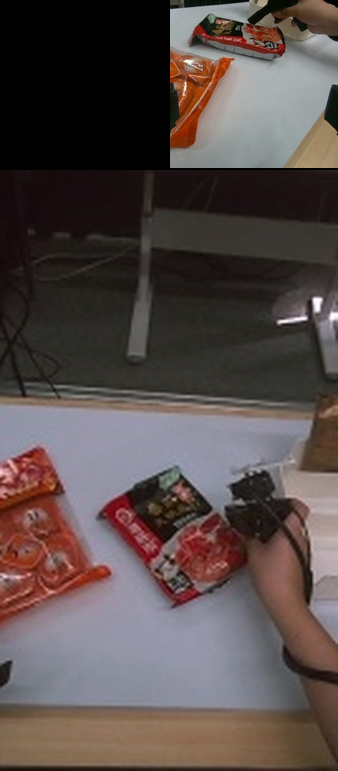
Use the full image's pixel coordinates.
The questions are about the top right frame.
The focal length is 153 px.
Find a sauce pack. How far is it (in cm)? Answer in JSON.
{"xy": [239, 36], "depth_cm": 33.4}
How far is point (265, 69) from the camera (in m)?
0.300
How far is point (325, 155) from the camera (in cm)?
19.0
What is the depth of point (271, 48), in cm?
30.2
